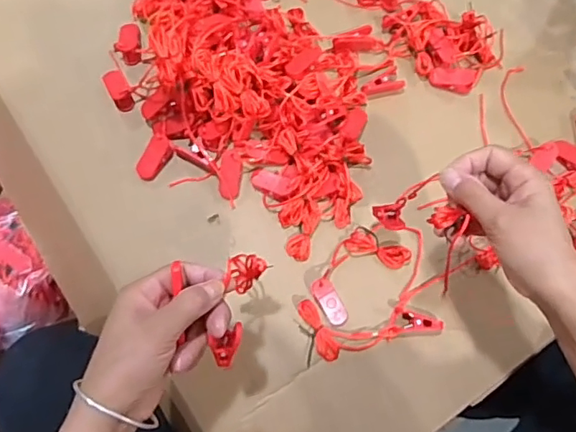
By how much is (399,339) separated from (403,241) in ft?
0.33

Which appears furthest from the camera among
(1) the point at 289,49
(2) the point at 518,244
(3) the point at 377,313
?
(1) the point at 289,49

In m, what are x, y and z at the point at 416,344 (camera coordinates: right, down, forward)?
(0.128, 0.128, 0.524)

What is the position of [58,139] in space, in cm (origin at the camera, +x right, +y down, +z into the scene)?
(-24.3, -8.1, 57.5)

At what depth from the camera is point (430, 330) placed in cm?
51.0

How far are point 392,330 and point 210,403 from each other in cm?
18.8

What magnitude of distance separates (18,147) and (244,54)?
278 millimetres

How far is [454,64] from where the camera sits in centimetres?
59.5

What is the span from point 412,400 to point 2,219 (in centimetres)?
52.2

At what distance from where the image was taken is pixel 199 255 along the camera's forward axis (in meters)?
0.55

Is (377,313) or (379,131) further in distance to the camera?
(379,131)

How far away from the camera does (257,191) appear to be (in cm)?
56.2

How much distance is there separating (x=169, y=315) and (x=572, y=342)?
0.905ft

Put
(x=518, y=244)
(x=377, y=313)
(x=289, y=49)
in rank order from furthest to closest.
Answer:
(x=289, y=49)
(x=377, y=313)
(x=518, y=244)

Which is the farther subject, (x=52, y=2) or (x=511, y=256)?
(x=52, y=2)

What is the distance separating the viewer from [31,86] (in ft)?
1.92

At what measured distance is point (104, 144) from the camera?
581mm

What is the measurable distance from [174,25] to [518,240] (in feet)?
1.35

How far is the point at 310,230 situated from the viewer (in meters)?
0.55

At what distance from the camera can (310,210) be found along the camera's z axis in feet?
1.79

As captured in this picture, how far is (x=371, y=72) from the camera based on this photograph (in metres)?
0.60

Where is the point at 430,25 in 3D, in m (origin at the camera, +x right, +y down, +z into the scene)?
(0.161, -0.215, 0.595)

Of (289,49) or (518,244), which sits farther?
(289,49)
